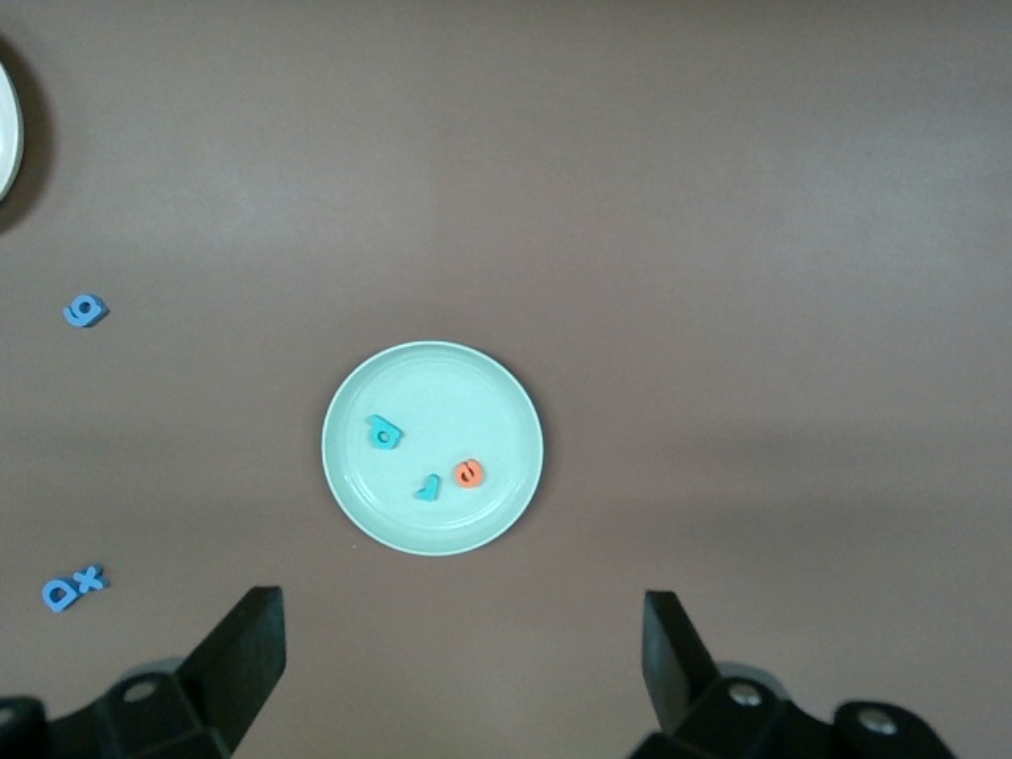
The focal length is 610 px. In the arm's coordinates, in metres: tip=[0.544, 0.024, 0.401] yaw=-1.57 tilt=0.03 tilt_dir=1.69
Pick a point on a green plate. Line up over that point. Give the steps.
Green plate: pixel (459, 407)
Where the gripper would land: (508, 396)
Offset right in the image ≈ -0.045 m
Offset up in the image ≈ -0.011 m
Image right, in the arm's axes = (cos(yaw), sin(yaw)) = (cos(-1.57), sin(-1.57)) = (0.001, -1.000)
Image up, in the arm's axes = (-sin(yaw), cos(yaw)) = (1.000, 0.001)
Move = offset right × image right + offset up × image up = -0.045 × (0.001, -1.000) + (-0.011) × (1.000, 0.001) = (-0.011, 0.045) m
New position = tip + move = (0.544, 0.024) + (-0.011, 0.045) = (0.533, 0.069) m
Distance to move = √((-0.011)² + 0.045²) = 0.046 m
Lined up before moving (within 0.02 m)? 0.046 ≥ 0.02, so no
